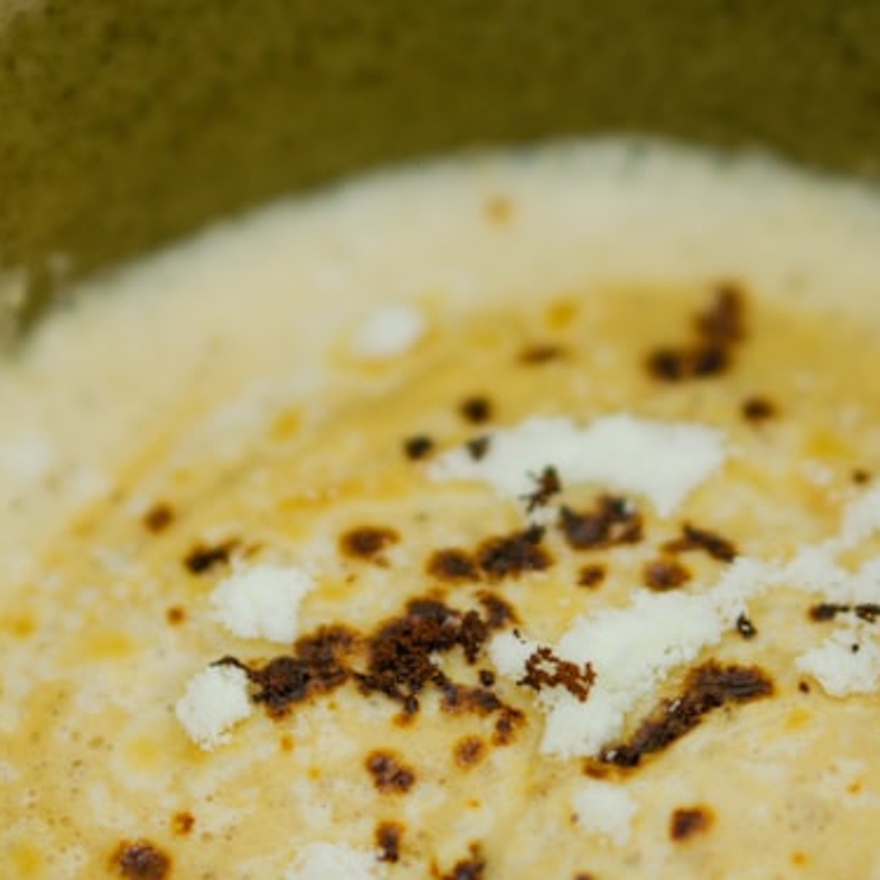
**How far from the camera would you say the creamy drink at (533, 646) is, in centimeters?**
Maybe 18.1 centimeters.

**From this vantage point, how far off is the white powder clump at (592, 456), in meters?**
Looks like 0.192 meters.

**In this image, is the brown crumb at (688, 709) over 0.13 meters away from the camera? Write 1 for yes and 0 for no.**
1

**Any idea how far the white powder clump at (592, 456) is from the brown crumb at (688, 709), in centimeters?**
roughly 2.1 centimeters

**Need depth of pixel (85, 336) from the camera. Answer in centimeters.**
Its depth is about 20.0 centimeters.

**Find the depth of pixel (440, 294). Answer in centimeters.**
20.4 centimeters from the camera.

